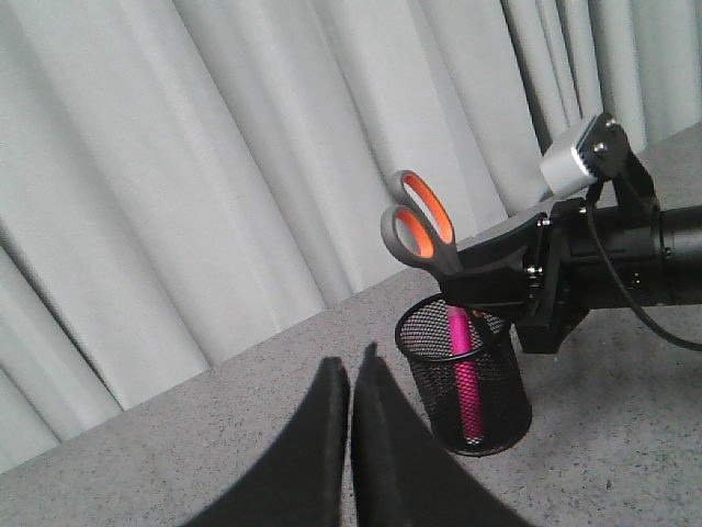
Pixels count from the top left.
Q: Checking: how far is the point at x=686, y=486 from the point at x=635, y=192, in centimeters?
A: 19.4
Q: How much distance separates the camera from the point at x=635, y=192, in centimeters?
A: 29.3
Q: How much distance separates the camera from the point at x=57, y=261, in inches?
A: 21.7
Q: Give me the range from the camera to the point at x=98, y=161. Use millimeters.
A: 580
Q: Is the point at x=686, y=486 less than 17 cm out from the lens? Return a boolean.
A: false
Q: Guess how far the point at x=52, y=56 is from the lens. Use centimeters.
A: 54.4
